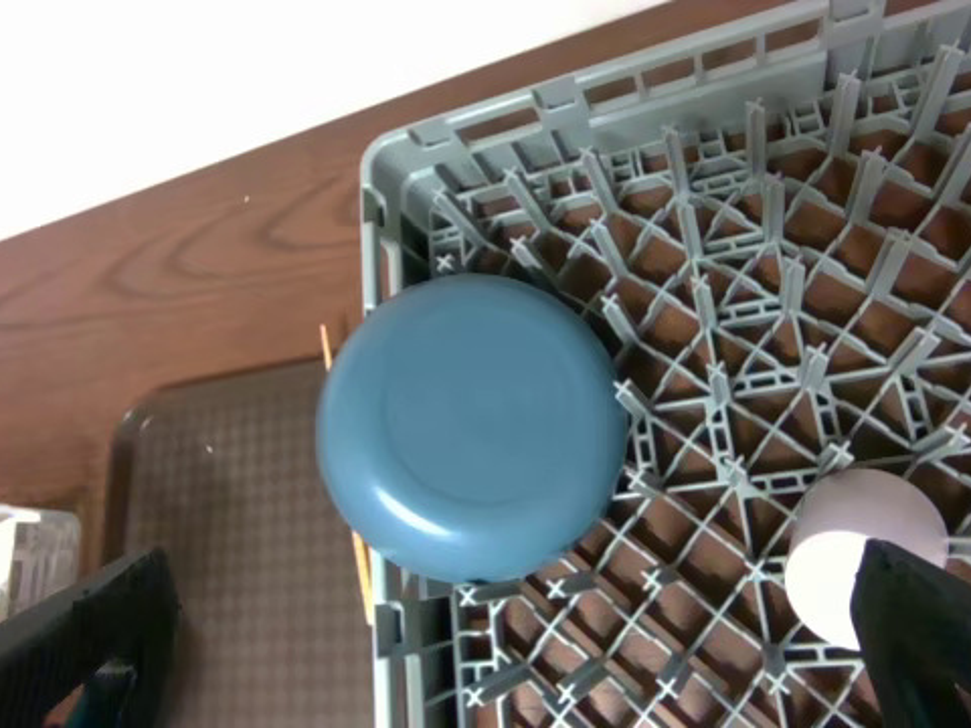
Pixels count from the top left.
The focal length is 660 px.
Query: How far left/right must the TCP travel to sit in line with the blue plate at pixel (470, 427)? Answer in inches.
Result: left: 1.2 in
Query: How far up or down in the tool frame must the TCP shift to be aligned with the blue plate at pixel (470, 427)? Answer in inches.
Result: down: 4.8 in
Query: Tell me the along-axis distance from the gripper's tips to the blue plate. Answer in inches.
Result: 10.1 in
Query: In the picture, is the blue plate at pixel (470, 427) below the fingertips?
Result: no
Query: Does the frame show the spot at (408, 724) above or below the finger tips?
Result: below
